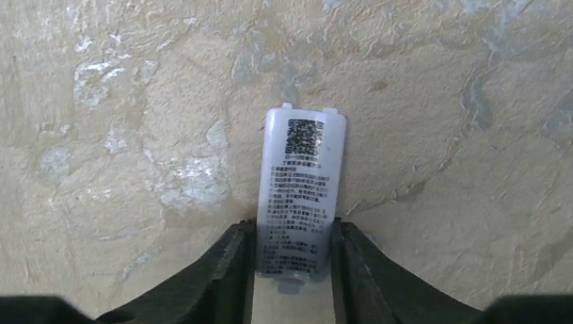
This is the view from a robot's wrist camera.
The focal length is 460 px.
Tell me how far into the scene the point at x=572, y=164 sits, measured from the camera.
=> 141 mm, roughly.
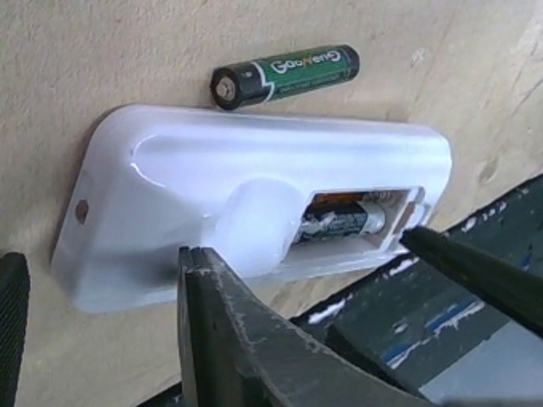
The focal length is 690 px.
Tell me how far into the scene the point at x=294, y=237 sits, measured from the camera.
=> 179 mm, roughly.
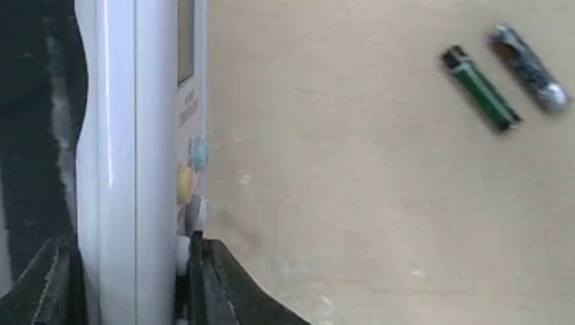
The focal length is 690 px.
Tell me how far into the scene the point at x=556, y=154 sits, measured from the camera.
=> 310 mm, roughly.
